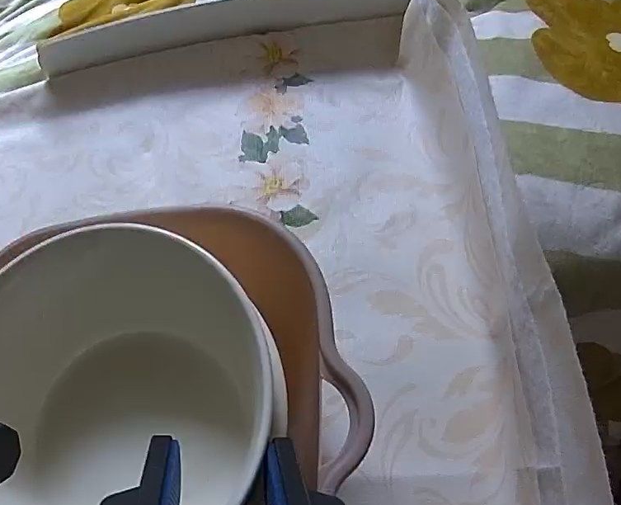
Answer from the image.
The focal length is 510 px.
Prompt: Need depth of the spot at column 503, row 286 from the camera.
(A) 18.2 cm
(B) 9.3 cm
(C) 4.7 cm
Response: A

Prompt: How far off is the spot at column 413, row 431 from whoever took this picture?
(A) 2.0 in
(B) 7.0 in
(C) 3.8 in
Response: B

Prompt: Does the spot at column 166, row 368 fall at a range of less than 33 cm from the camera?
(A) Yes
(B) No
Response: A

